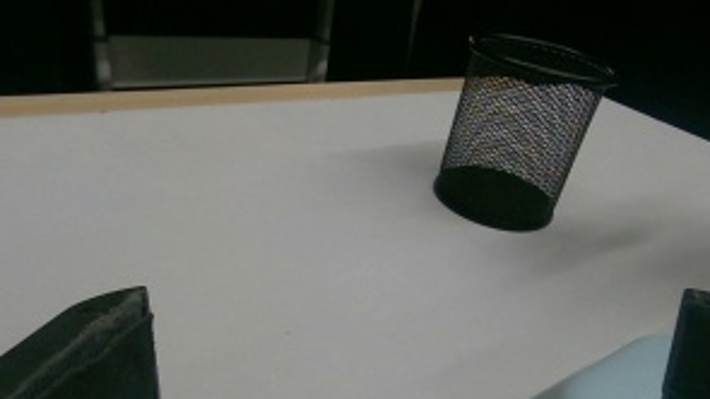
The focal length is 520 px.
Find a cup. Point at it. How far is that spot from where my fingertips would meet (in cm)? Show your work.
Where the fingertips would meet: at (407, 306), depth ≈ 11.4 cm
Cup: at (535, 85), depth ≈ 28.1 cm
Ahead = object depth - fingertip depth = 28.1 - 11.4 = 16.7 cm
Right of the fingertips ≈ 8.3 cm
Down from the fingertips ≈ -10.8 cm
Distance = sqrt(ahead^2 + right^2 + down^2) = sqrt(16.7^2 + 8.3^2 + (-10.8)^2) = 21.6 cm
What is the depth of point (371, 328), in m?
0.237
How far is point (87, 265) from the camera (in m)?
0.236
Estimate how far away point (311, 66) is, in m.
1.863
